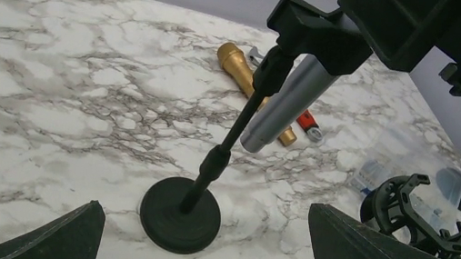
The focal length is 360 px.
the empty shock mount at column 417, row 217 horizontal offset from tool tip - right: 7.4in
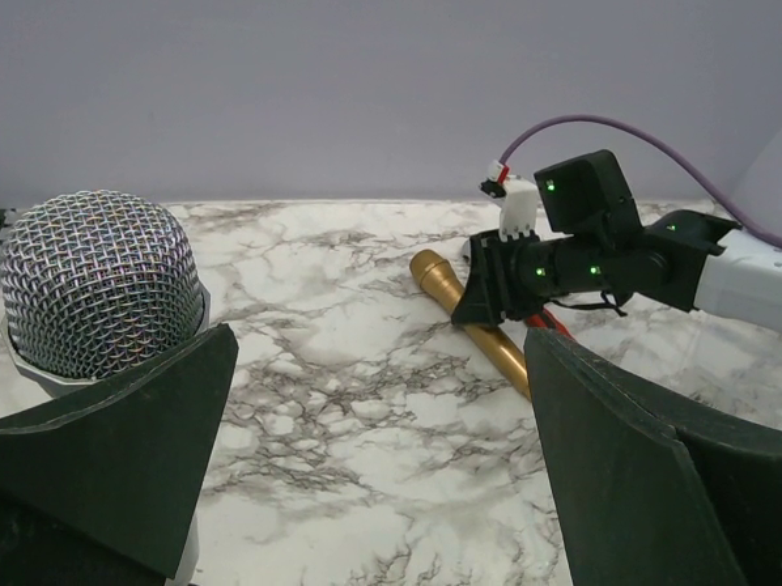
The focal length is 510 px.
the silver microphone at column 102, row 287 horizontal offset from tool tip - left: 2.3in
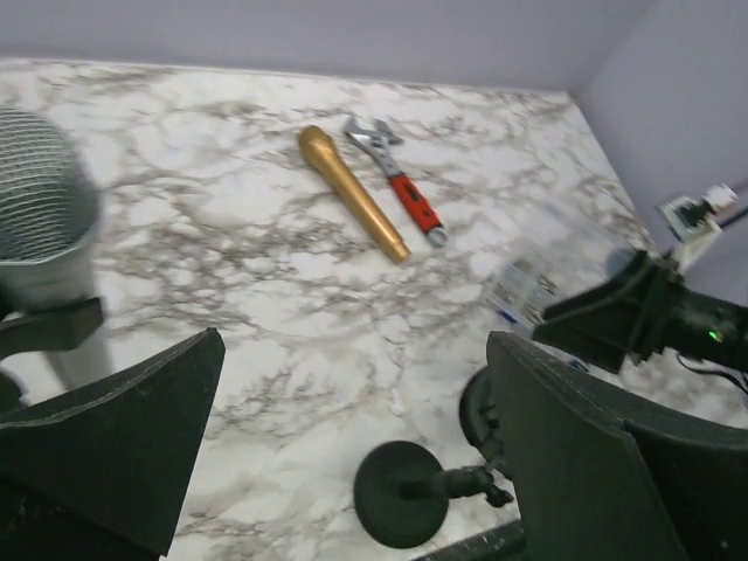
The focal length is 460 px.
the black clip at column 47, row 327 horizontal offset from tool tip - left: 5.3in
